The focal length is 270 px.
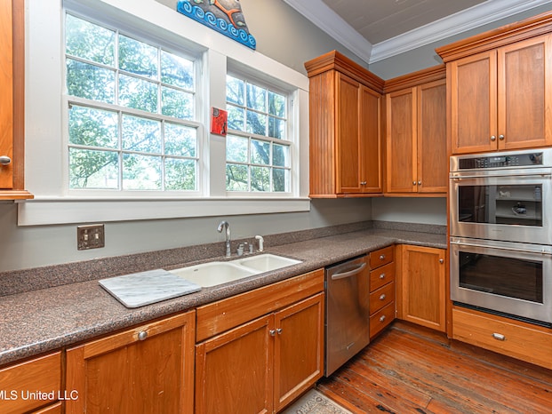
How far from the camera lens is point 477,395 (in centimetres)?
178

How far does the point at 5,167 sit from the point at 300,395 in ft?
6.41

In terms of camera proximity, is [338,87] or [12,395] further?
[338,87]

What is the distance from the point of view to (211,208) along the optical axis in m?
1.85

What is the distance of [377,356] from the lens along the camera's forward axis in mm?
2224

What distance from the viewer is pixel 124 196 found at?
60.0 inches

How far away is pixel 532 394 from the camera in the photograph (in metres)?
1.79

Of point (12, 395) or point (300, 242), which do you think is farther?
point (300, 242)

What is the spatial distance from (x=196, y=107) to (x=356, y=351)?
219 cm

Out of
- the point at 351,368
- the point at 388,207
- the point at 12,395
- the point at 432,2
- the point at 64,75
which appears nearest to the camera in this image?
the point at 12,395

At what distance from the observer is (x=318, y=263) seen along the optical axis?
1.74 m

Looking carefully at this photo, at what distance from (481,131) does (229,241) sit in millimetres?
2139

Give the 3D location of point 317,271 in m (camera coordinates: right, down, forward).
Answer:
(0.27, 0.42, 1.74)

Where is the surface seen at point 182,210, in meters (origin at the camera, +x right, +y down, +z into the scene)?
(-0.59, 0.02, 1.71)

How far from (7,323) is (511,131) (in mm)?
3023

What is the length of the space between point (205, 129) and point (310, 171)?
1130 mm

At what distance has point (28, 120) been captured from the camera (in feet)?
4.01

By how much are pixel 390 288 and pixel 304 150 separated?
1.56m

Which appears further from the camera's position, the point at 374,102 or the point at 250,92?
the point at 374,102

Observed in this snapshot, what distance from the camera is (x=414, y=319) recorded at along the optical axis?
256cm

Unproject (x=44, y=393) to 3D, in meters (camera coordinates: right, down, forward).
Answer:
(-0.70, 0.56, 0.82)

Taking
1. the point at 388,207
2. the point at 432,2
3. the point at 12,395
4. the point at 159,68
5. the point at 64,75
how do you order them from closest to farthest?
the point at 12,395
the point at 64,75
the point at 159,68
the point at 432,2
the point at 388,207

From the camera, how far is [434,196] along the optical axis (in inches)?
109
